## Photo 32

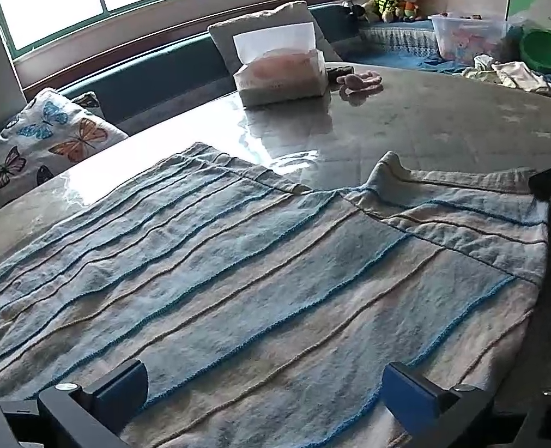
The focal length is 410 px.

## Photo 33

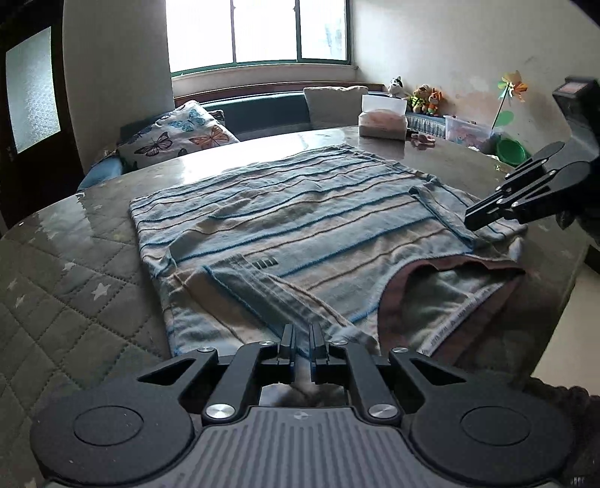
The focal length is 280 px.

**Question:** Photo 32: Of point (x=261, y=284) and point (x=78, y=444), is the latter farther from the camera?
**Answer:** nope

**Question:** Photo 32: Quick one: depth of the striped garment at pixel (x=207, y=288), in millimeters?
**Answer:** 248

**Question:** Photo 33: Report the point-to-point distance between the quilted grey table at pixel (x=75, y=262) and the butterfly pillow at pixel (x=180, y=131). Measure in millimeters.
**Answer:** 1425

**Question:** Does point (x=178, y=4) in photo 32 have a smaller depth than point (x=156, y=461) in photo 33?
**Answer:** nope

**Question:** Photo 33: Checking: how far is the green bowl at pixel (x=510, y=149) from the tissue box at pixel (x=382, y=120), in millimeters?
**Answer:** 1607

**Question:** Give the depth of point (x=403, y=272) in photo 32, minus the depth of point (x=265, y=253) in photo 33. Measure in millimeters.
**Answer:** -33

